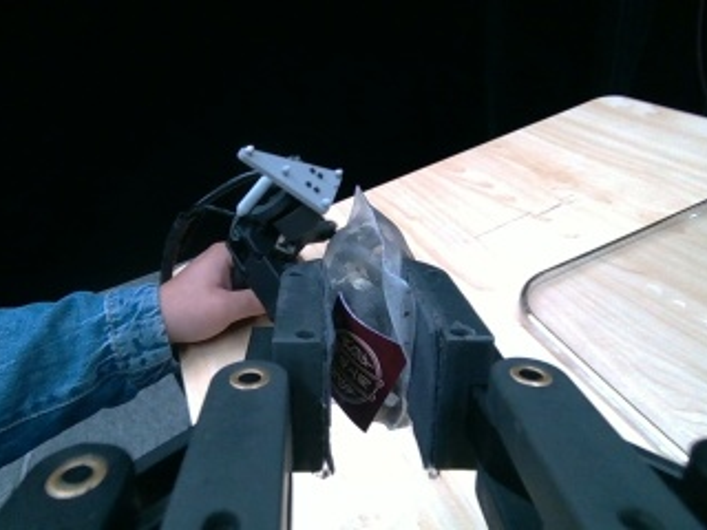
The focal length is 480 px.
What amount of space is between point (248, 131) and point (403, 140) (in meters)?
0.431

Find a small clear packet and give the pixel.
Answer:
[361,321]

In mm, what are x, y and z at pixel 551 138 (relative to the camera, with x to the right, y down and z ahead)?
(228, -148, 573)

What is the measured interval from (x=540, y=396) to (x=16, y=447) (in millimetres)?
391

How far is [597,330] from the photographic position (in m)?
0.347

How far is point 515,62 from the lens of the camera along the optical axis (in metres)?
1.350

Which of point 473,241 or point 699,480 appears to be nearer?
point 699,480

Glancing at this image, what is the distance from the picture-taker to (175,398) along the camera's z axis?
1.284 meters

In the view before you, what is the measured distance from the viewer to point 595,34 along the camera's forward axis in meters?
1.397

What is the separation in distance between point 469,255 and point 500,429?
0.379 metres

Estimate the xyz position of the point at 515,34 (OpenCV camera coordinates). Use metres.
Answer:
(0.429, -0.614, 1.303)

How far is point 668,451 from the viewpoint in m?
0.272

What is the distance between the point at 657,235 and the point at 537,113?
1.198 meters

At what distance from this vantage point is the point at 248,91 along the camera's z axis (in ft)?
3.368

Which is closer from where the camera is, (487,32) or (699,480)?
(699,480)

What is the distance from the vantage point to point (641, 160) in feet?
1.645

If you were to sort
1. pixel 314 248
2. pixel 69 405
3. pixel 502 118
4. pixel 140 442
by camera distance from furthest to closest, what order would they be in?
1. pixel 502 118
2. pixel 140 442
3. pixel 314 248
4. pixel 69 405

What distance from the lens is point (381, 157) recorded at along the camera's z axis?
128.5 centimetres
